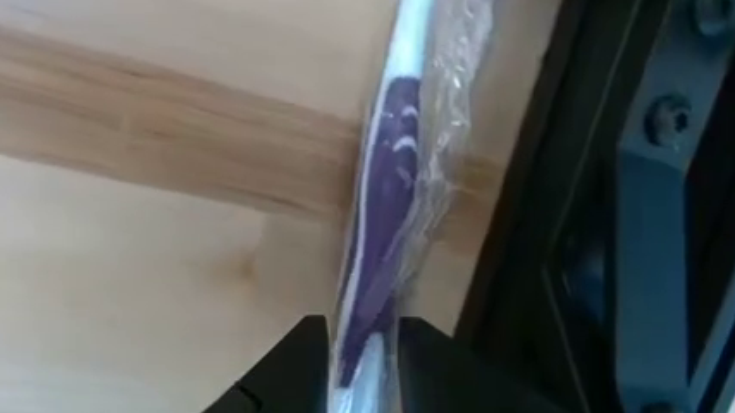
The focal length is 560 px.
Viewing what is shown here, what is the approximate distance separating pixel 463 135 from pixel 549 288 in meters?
0.034

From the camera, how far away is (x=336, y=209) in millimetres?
109

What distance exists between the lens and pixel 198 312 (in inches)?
4.01

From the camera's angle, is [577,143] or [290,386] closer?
[290,386]

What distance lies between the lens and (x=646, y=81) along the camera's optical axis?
10.4cm

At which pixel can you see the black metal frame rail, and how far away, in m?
(620, 241), 0.101 m

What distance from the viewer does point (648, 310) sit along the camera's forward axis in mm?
101

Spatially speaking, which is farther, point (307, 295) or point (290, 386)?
point (307, 295)

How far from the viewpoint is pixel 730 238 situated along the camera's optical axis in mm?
124

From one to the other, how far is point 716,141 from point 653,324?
4.4 cm

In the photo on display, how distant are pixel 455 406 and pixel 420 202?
0.049m

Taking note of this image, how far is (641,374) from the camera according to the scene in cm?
9.8

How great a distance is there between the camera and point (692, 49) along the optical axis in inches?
4.21

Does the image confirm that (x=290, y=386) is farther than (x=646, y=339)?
No

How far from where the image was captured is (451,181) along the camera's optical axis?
118mm

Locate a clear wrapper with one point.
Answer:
(388,128)

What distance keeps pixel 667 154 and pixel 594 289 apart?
27 millimetres

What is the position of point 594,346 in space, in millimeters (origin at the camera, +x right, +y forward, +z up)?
(41, 104, -26)

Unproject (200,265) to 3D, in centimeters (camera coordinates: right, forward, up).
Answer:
(-3.1, 10.0, -1.1)
